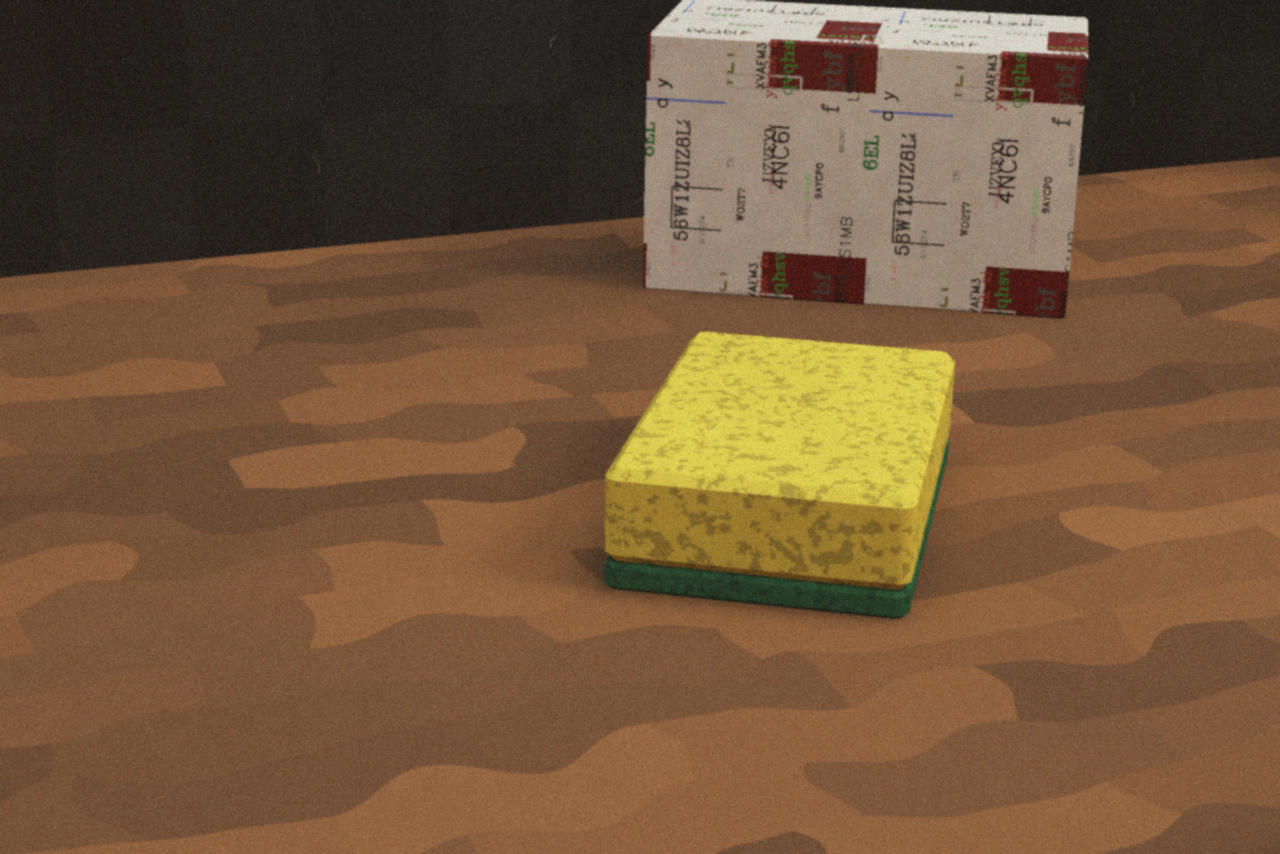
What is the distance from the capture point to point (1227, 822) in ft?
1.25

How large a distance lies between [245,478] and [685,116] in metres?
0.19

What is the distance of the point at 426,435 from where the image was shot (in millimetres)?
548

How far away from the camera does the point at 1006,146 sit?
2.072 ft

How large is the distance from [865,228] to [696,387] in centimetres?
15.9

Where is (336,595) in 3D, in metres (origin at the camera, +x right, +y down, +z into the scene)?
(-0.061, 0.034, 0.460)

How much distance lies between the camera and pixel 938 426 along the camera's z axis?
1.617 ft

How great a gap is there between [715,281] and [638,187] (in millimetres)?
211

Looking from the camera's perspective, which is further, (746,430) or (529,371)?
(529,371)

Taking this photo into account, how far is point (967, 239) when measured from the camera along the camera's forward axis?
0.64m

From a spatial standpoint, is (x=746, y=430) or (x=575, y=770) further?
(x=746, y=430)

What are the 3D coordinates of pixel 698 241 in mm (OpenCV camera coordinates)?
(17, -54, 657)

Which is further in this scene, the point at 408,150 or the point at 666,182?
the point at 408,150

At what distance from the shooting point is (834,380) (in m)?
0.51

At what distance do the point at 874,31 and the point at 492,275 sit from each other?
0.436 feet

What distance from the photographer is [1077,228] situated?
739 millimetres

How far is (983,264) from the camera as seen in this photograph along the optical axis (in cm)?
64.4
